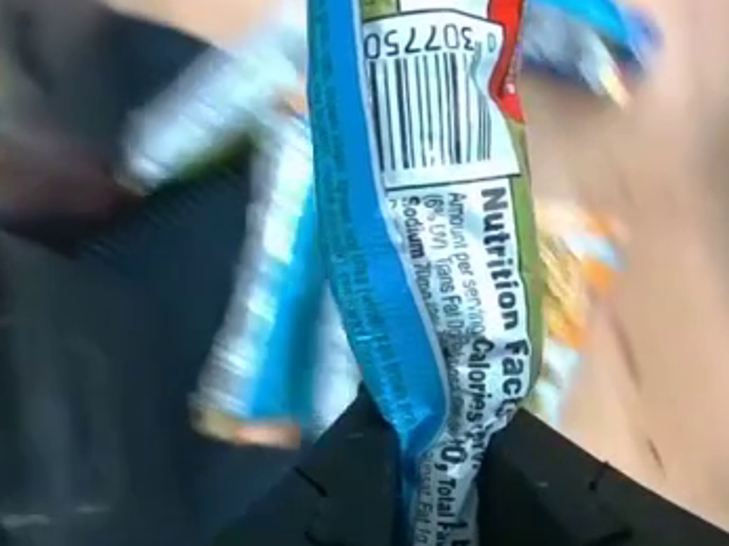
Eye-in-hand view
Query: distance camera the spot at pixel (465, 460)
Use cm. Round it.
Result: 8 centimetres
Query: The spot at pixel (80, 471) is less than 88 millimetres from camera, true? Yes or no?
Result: No
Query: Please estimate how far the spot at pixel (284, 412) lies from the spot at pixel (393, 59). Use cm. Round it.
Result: 18 centimetres
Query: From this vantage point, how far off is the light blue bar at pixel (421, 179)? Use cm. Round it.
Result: 8 centimetres
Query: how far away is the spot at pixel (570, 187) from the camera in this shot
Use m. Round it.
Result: 0.24 metres
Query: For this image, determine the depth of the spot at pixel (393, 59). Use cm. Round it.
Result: 8 centimetres
